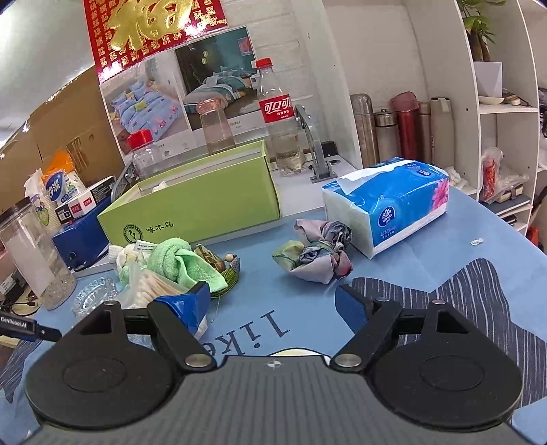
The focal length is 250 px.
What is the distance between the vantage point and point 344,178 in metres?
0.258

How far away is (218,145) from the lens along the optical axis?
0.485 metres

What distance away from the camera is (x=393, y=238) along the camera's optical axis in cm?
24.6

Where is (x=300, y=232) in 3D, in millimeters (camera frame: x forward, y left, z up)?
(283, -29, -10)

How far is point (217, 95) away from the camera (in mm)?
543

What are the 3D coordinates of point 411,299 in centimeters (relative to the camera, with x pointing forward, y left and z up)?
(19.1, -11.8, -6.5)

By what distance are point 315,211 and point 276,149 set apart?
19.6 cm

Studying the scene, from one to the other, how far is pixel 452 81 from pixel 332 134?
1.140ft

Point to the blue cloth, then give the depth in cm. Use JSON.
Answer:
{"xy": [427, 246], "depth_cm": 23.7}

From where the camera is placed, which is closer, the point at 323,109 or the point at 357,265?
the point at 357,265

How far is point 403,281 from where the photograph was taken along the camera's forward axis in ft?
0.695

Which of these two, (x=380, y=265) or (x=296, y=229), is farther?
(x=296, y=229)

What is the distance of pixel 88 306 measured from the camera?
0.174 metres

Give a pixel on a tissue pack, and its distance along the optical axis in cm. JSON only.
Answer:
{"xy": [390, 209], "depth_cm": 23.0}

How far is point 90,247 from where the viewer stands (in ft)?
1.345

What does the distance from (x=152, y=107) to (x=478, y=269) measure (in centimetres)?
68.6

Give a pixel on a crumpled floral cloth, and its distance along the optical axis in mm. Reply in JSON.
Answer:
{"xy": [318, 255], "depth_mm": 234}

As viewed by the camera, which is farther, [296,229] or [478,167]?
[478,167]

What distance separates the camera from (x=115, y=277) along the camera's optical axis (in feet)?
1.183

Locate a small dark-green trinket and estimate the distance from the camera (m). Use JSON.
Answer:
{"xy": [219, 264], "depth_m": 0.276}

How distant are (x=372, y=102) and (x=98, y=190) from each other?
702mm
